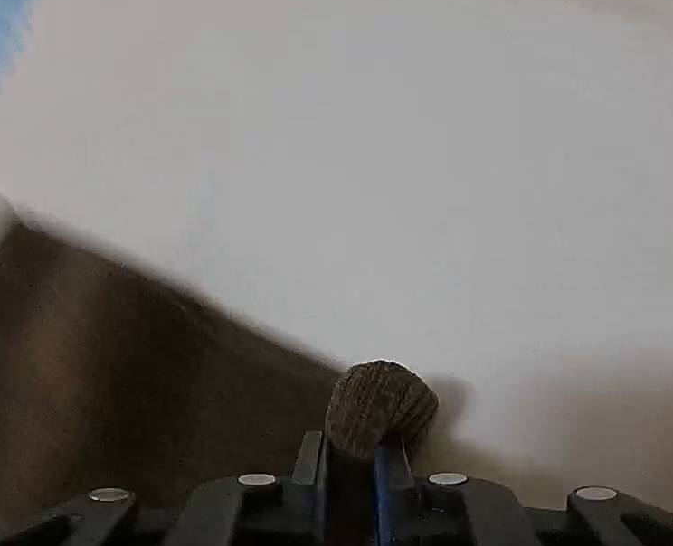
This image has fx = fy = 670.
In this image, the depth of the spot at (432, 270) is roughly 21.3 cm.
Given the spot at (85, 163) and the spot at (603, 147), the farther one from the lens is the spot at (85, 163).
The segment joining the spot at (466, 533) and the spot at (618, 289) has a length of 13.6 cm.
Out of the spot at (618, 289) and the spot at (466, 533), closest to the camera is the spot at (466, 533).
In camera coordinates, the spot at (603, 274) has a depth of 20.2 cm.
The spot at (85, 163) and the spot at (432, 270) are 15.4 cm apart.
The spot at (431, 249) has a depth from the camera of 21.8 cm.
